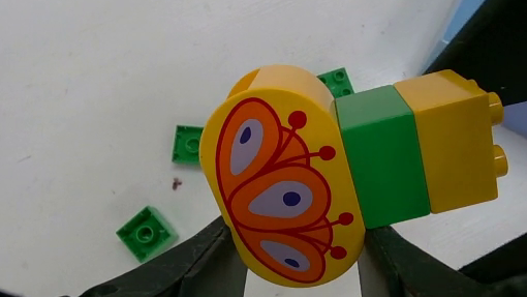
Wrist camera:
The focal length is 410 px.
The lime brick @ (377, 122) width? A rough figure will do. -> roughly 2 cm
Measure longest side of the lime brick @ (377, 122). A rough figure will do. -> roughly 4 cm
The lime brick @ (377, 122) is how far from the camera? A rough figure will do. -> roughly 10 cm
